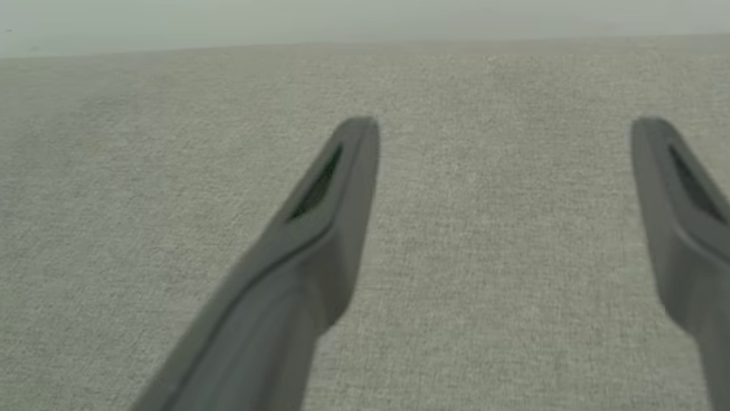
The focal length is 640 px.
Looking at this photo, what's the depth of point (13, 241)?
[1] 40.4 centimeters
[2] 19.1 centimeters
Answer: [1] 40.4 centimeters
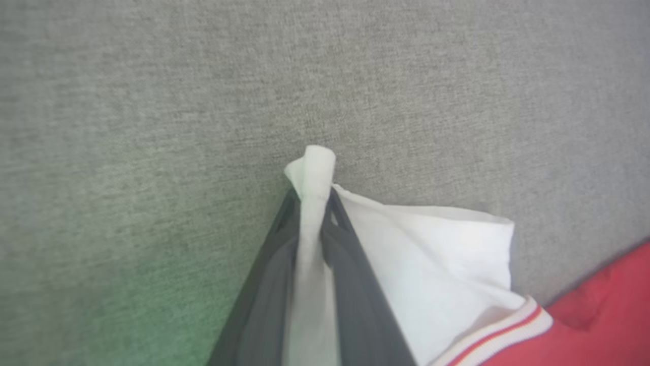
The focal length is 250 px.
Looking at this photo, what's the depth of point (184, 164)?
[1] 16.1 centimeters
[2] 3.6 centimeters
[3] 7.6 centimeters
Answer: [3] 7.6 centimeters
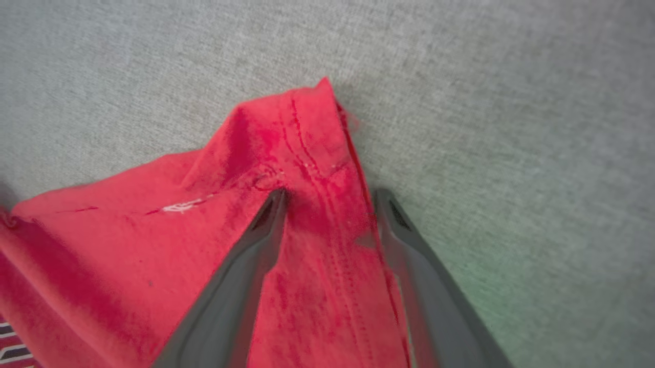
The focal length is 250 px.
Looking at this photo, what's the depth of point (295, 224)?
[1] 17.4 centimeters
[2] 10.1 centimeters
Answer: [2] 10.1 centimeters
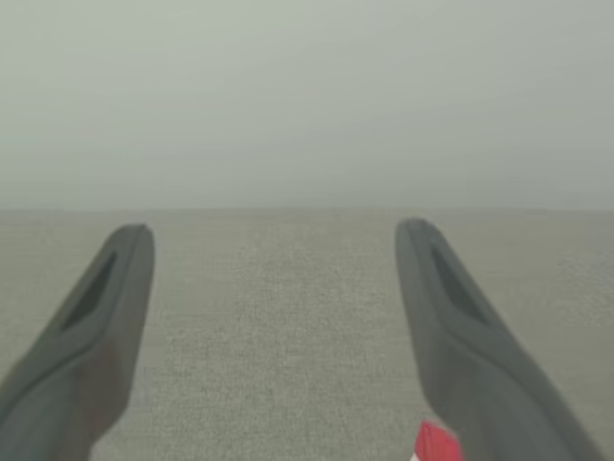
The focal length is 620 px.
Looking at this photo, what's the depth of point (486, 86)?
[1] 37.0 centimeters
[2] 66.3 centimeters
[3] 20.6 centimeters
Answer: [2] 66.3 centimeters
